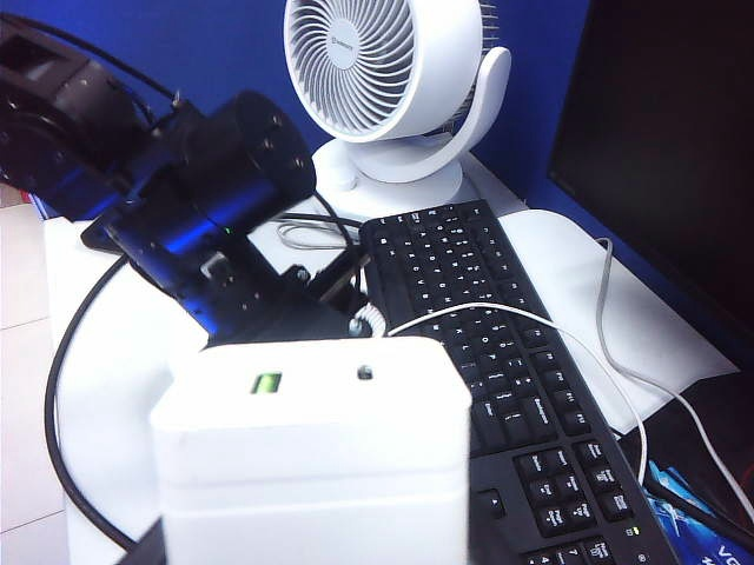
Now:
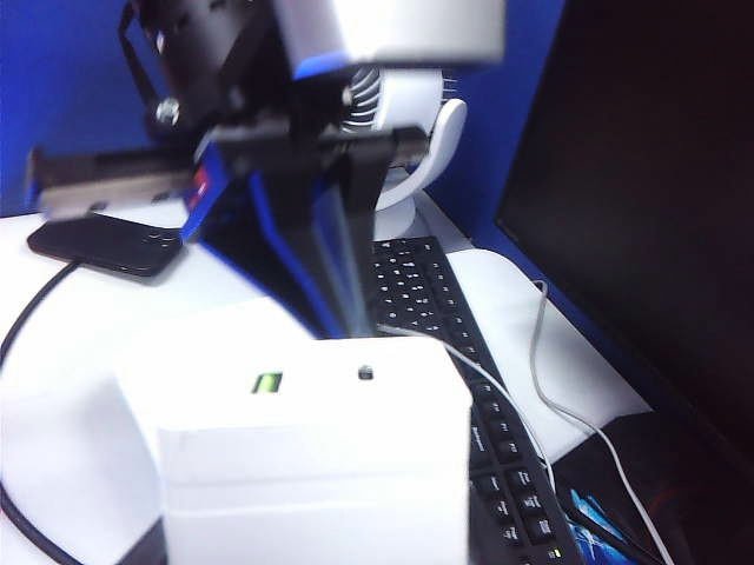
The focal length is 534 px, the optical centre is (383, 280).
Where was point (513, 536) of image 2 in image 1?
[585, 513]
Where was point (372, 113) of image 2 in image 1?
[407, 70]
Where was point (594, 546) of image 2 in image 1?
[678, 522]
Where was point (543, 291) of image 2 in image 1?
[608, 249]
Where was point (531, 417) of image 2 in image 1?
[601, 385]
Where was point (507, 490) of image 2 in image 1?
[576, 464]
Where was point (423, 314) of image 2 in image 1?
[475, 282]
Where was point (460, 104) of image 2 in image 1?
[503, 53]
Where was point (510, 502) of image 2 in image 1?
[580, 476]
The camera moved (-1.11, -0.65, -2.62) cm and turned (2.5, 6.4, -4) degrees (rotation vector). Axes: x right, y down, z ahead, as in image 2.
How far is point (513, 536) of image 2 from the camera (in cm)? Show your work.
Match in image 1: (585, 513)
Lens distortion: small
Corrected for the turn = (585, 513) rotated by (-2.5, -6.4, 4) degrees = (506, 544)
Shift in y = 544 - 536 = 8 px, too small to triangulate
Estimated depth ≈ 39.9 cm
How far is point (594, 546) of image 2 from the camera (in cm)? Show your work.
Match in image 1: (678, 522)
Lens distortion: small
Corrected for the turn = (678, 522) rotated by (-2.5, -6.4, 4) degrees = (592, 555)
Shift in y = 555 - 546 = 9 px, too small to triangulate
Estimated depth ≈ 42.5 cm
